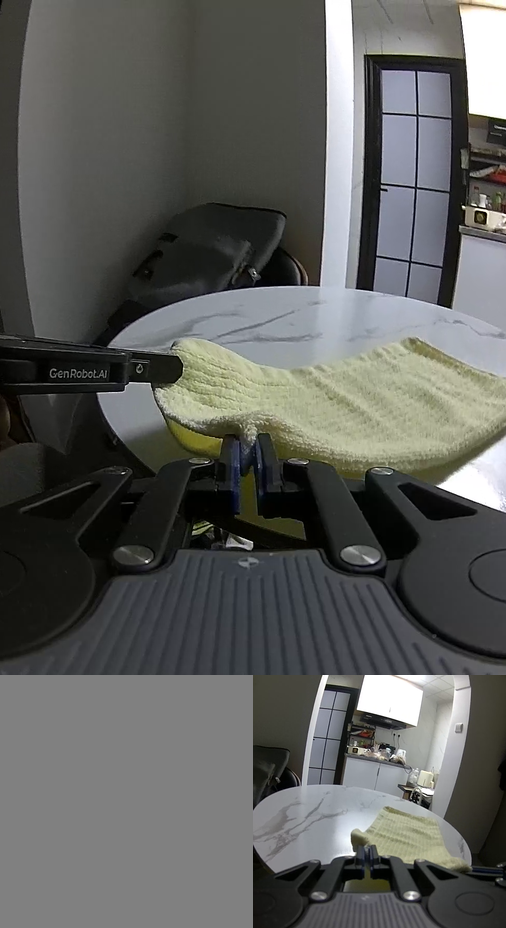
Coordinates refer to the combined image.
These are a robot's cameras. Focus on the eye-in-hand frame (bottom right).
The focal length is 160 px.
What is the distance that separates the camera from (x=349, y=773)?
7.036 feet

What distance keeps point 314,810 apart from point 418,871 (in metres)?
0.33

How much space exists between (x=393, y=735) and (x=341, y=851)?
267.7 cm

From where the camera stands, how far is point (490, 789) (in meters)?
1.34

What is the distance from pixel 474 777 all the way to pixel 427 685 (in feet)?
6.09

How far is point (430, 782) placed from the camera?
2350mm

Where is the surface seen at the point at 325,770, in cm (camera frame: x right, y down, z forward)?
(-92.8, -55.4, 256.0)

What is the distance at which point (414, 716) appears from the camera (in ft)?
7.15

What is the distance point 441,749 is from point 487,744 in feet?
4.55

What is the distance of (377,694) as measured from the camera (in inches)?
76.53

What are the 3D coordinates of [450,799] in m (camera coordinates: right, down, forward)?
(0.609, -0.026, 1.236)

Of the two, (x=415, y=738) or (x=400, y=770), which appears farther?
(x=415, y=738)

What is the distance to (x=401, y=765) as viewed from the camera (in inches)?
90.27

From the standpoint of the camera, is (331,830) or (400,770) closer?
(331,830)

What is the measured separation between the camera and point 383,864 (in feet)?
0.34

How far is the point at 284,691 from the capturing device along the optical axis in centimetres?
65.2

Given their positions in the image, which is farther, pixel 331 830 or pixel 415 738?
pixel 415 738
